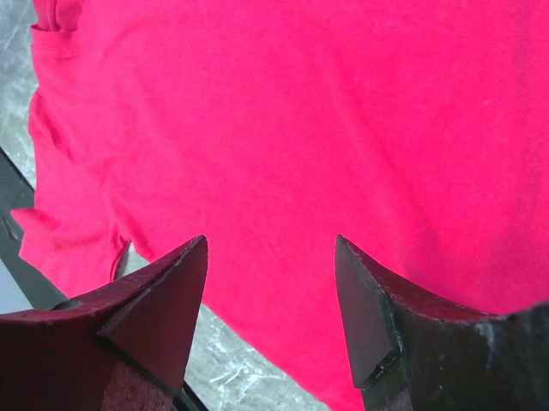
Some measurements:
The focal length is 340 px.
Input: dist pixel x=162, y=58 to pixel x=348, y=186, in m?
Output: That's roughly 0.216 m.
Input: Please tell me the depth of pixel x=382, y=146 as seen from the camera. Use m.
Output: 0.223 m from the camera.
Input: Where along the depth axis is pixel x=348, y=186, counting from the camera, in m?
Output: About 0.235 m.
Input: Report the depth value at pixel x=162, y=58. Use m.
Output: Estimated at 0.314 m.
Input: the depth at pixel x=383, y=281, in m?
Output: Roughly 0.094 m from the viewpoint.
Input: Which has more distance from the camera: pixel x=422, y=61 or pixel x=43, y=281?
Output: Pixel x=43, y=281, I'd say.
Input: Along the viewing direction, how far away is pixel x=266, y=43, in m?
Output: The camera is 0.263 m from pixel x=266, y=43.
